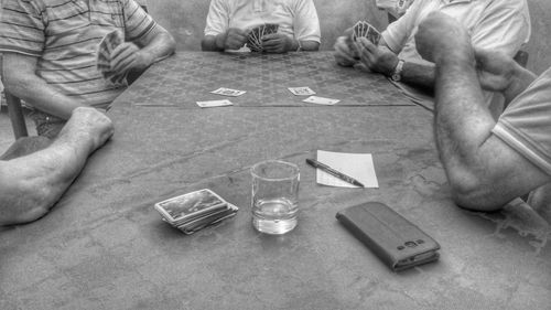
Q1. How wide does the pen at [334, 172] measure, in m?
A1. 0.011 meters

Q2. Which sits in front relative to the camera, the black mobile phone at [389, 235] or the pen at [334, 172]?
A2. The black mobile phone

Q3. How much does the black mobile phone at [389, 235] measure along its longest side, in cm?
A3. 13.3 centimeters

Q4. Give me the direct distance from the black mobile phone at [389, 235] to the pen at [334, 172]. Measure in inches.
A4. 7.8 inches

